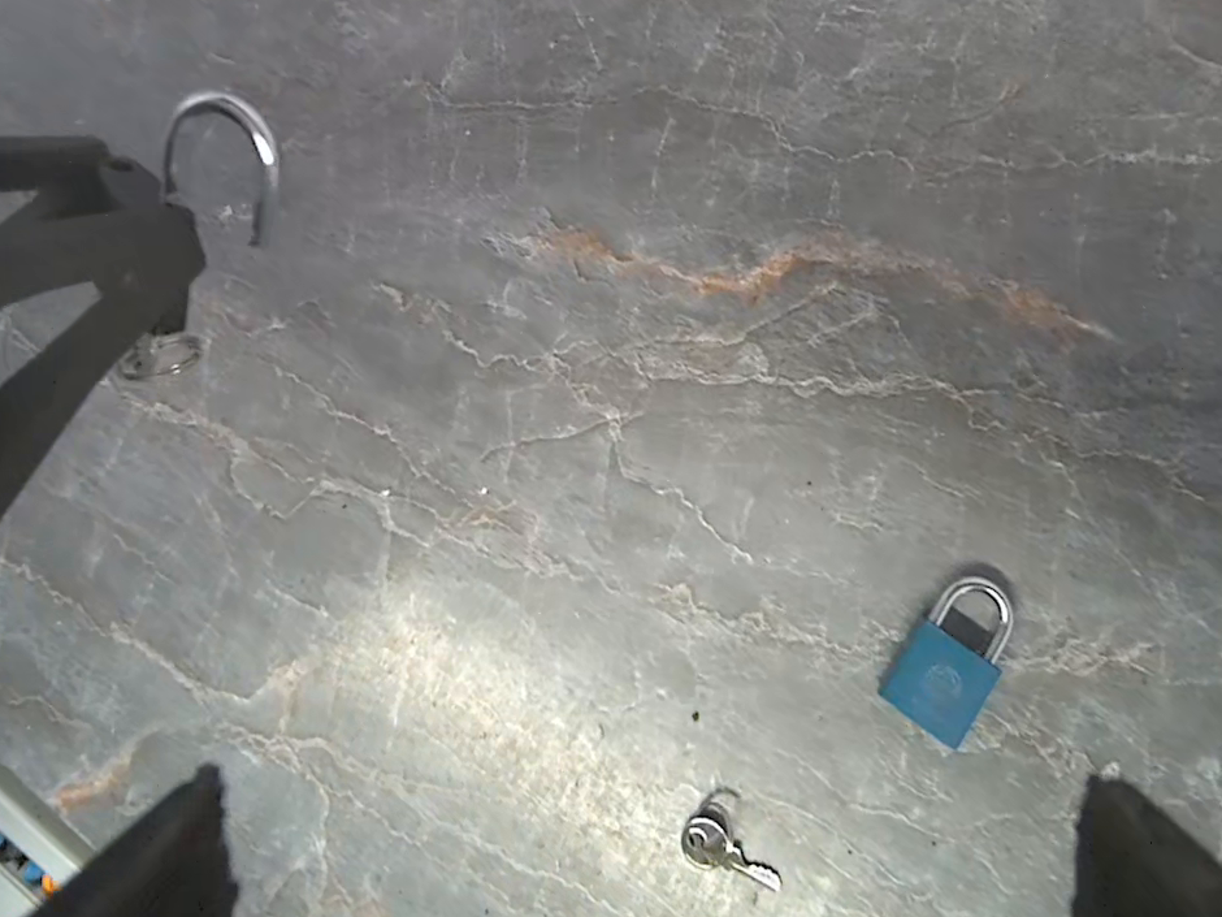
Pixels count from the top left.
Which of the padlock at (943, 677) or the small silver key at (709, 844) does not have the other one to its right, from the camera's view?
the padlock
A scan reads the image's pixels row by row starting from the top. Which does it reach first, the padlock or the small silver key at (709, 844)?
the padlock
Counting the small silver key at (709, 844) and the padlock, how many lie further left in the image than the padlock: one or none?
one
